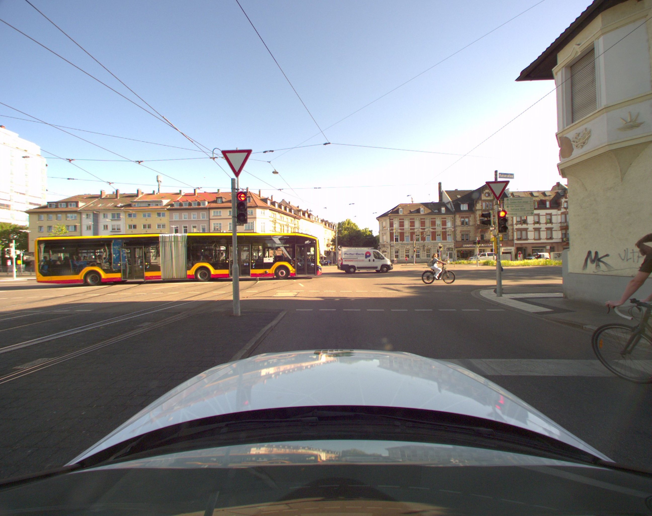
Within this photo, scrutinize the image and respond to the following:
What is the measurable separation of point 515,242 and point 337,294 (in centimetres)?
6396

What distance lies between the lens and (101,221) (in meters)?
58.7

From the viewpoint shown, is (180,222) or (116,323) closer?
(116,323)

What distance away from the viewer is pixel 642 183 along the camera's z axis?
18.8 feet

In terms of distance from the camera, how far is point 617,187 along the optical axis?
6243 mm

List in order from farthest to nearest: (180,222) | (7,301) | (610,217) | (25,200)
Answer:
1. (25,200)
2. (180,222)
3. (7,301)
4. (610,217)

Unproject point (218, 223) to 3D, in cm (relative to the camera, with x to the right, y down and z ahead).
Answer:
(-2682, -778, 5846)

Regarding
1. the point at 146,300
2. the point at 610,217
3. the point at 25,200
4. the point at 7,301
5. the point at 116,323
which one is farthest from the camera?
the point at 25,200

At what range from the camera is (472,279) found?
49.1 feet

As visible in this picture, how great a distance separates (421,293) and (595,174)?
6123 millimetres

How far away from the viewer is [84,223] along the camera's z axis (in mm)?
58712

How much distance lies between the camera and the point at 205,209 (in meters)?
58.4

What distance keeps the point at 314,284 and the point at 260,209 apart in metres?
49.5

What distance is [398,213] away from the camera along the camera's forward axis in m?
58.2

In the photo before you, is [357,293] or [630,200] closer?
[630,200]

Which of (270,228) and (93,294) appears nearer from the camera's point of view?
(93,294)

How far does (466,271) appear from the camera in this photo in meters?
21.6

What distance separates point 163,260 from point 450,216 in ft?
189

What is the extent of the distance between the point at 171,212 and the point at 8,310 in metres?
59.3

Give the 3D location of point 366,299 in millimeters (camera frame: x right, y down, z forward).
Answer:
(1281, 1505, 8631)

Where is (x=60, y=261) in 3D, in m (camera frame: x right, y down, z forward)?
(-17.80, 0.33, 16.06)

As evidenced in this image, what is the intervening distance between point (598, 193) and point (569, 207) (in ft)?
2.80

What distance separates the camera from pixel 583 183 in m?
7.02
